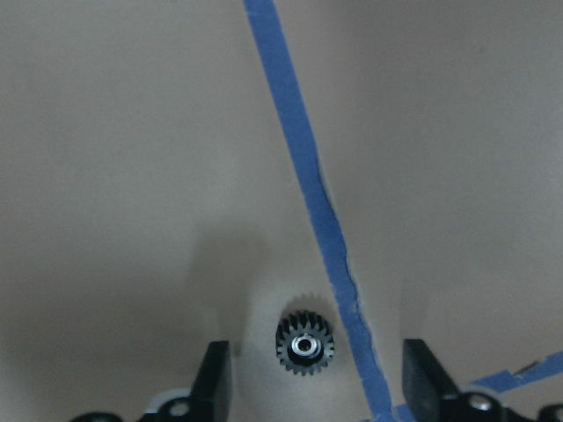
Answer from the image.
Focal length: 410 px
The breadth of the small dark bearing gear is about 22 millimeters.
